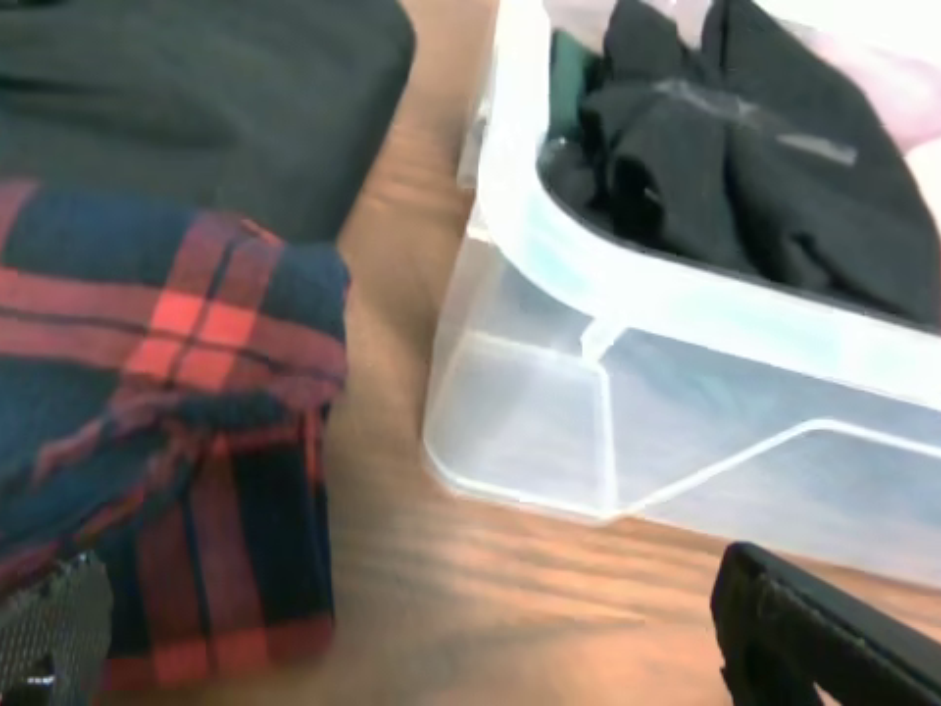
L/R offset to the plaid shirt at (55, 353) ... 9.3 centimetres left
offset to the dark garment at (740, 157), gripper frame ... 12.3 centimetres right, 3.6 centimetres up, 16.2 centimetres forward
